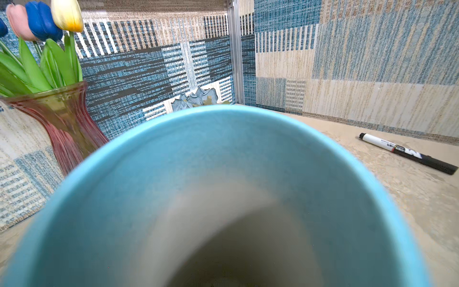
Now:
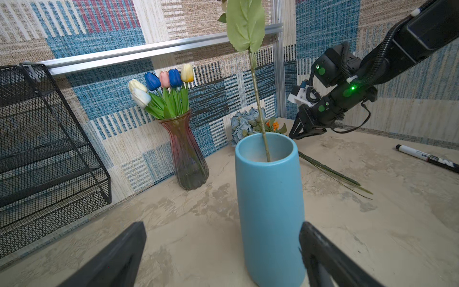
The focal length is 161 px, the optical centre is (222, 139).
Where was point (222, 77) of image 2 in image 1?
[159, 44]
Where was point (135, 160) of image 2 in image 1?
[0, 171]
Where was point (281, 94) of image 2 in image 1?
[238, 76]
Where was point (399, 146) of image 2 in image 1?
[362, 134]
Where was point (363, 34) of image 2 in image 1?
[328, 1]
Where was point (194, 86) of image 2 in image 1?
[112, 52]
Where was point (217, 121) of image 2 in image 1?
[155, 106]
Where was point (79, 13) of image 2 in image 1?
out of view
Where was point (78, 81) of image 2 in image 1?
out of view
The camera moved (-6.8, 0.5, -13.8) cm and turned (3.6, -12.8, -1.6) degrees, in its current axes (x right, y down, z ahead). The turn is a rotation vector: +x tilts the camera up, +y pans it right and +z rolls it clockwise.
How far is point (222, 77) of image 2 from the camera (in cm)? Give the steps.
Match in image 1: (159, 44)
Lens distortion: small, but non-square pixels can throw off triangulation
Estimated depth ≈ 65.1 cm
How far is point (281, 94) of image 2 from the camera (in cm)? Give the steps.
Match in image 1: (238, 76)
Lens distortion: small
Corrected for the turn = (238, 76) rotated by (-3.6, 12.8, 1.6) degrees = (277, 86)
Shift in y = 86 - 94 = -8 px, too small to triangulate
Estimated depth ≈ 83.4 cm
